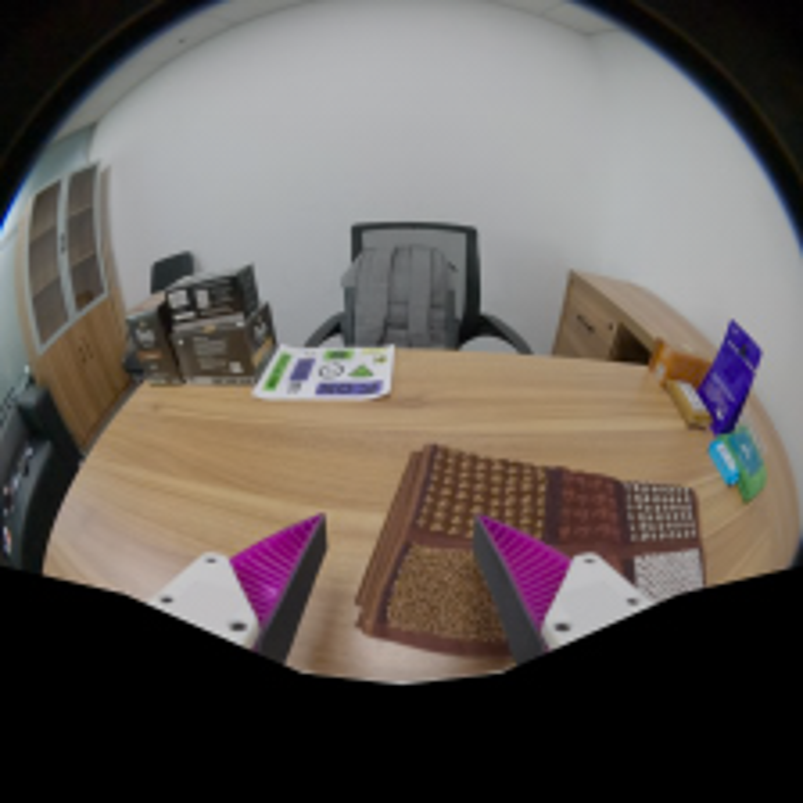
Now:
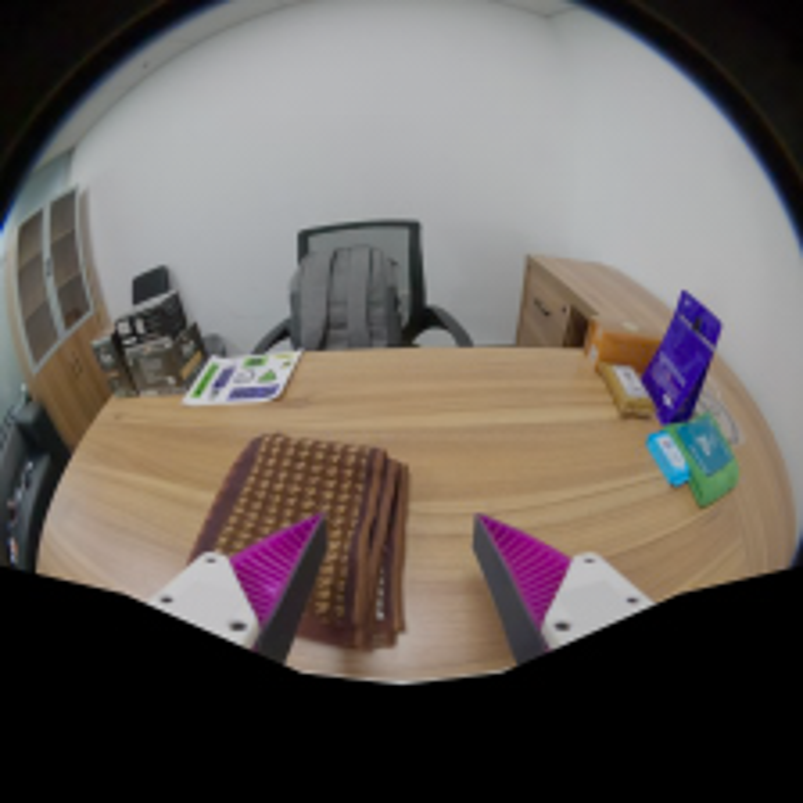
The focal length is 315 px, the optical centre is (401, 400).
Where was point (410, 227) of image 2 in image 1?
[467, 233]
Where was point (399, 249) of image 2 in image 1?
[457, 253]
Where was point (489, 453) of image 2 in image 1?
[608, 457]
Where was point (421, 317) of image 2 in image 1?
[474, 324]
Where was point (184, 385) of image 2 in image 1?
[253, 374]
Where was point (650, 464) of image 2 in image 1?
[711, 468]
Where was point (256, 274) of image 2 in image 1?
[289, 268]
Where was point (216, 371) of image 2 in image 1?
[290, 361]
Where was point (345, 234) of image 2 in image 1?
[402, 233]
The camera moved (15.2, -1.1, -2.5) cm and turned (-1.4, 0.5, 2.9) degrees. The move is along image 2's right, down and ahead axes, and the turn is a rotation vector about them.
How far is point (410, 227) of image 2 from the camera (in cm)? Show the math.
Match in image 1: (467, 233)
Lens distortion: too large to triangulate
Estimated depth ≈ 92.0 cm
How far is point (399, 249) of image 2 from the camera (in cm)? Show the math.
Match in image 1: (457, 253)
Lens distortion: too large to triangulate
Estimated depth ≈ 93.5 cm
